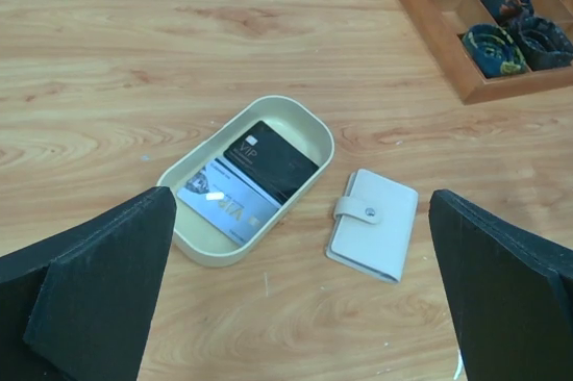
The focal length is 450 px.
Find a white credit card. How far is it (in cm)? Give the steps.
Position in the image: (220, 196)
Endpoints: (196, 175), (261, 227)
Apparent size = sqrt((261 - 196)^2 + (227 - 175)^2) = 83 px
Real size ≈ 8.3 cm
Depth = focal length * real size / apparent size = 450 * 8.3 / 83 = 45.0 cm
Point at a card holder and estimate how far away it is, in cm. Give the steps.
Position in the image: (376, 205)
Endpoints: (362, 271), (382, 177)
Apparent size = sqrt((382 - 362)^2 + (271 - 177)^2) = 96 px
Real size ≈ 10.4 cm
Depth = focal length * real size / apparent size = 450 * 10.4 / 96 = 48.8 cm
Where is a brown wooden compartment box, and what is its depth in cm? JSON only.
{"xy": [444, 10], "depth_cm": 68.4}
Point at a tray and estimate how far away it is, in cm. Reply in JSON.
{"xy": [205, 245], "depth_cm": 42.1}
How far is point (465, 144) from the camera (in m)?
0.572
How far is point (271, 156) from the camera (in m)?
0.481
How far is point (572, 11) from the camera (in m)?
0.739
